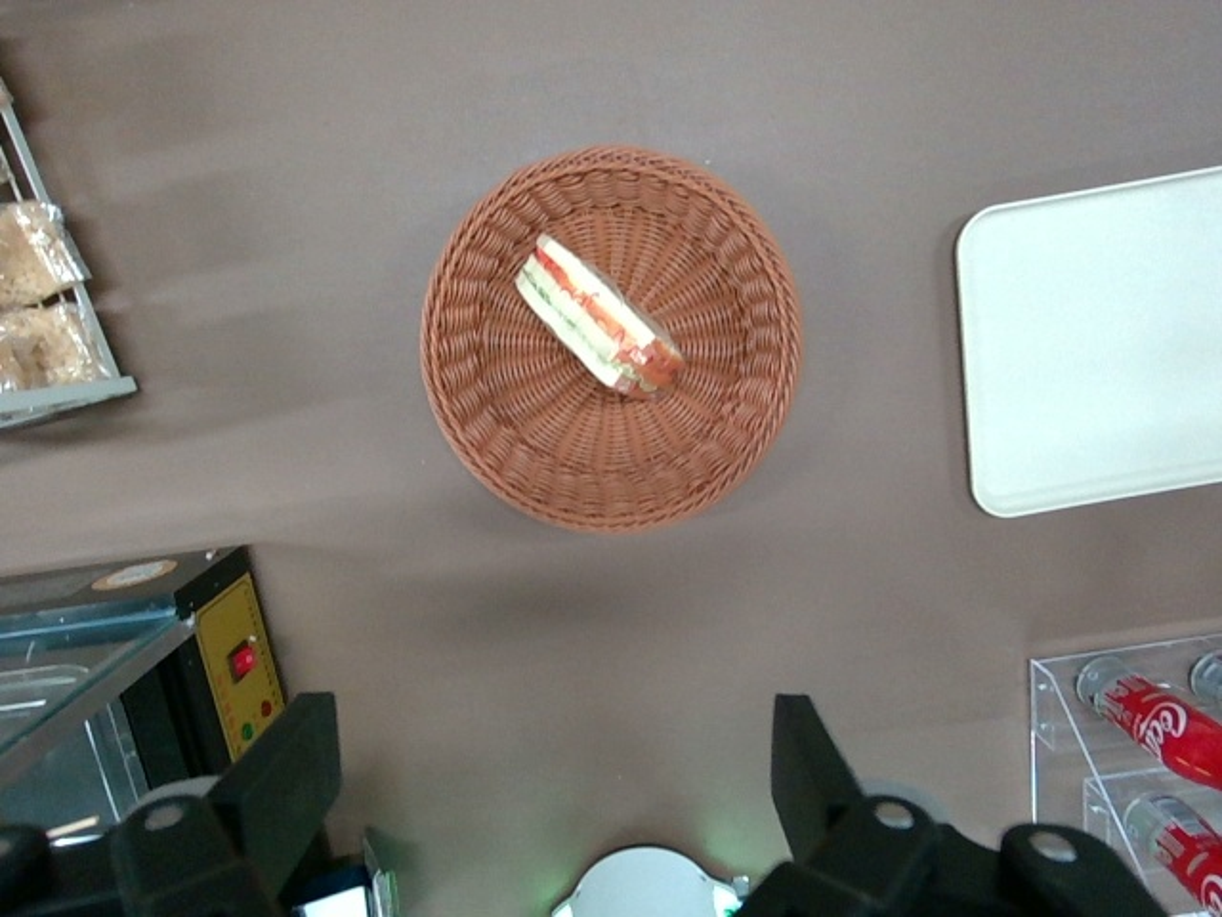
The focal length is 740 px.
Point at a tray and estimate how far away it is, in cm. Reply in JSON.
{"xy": [1089, 287], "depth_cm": 61.3}
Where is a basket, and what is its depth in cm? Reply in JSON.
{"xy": [583, 457], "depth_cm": 63.0}
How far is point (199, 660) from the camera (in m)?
0.554
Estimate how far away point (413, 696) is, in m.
0.691
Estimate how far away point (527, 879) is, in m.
0.736
